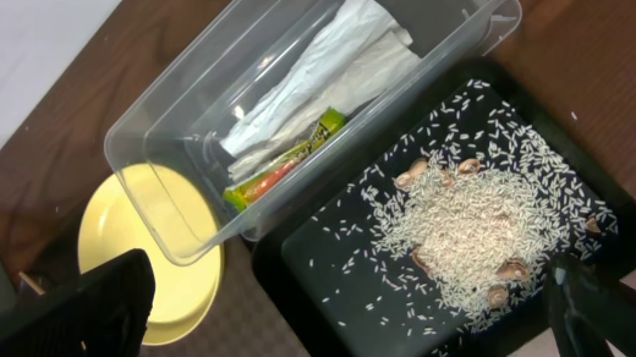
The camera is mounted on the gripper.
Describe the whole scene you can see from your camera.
A black tray holding a scattered pile of pale, rice-like grains with several brownish pieces among them sits on a dark surface. Next to it is a clear plastic container with crumpled white paper-like items and a green and red wrapper inside, partly overlapping a yellow round dish. Dark gripper fingers show at the lower left and lower right edges.
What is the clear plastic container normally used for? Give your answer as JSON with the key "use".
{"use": "storing or holding items"}
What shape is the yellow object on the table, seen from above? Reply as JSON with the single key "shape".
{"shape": "round"}
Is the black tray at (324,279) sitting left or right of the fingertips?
left
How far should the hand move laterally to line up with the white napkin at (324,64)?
19mm left
